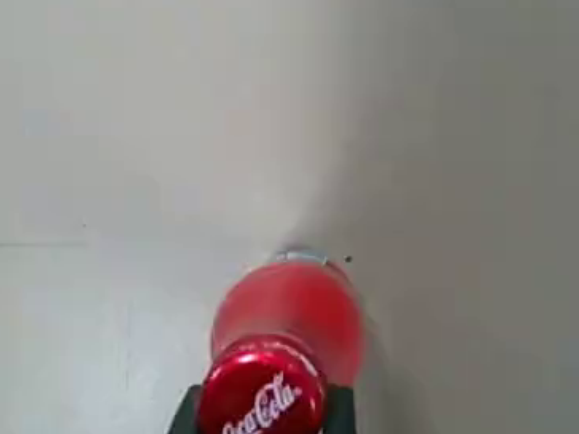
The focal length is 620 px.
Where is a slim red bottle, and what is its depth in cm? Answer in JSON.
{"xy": [287, 339], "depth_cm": 13.5}
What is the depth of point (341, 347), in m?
0.178
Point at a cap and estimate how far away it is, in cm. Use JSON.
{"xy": [264, 390], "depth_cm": 12.8}
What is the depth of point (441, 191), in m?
0.306
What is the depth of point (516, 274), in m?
0.304
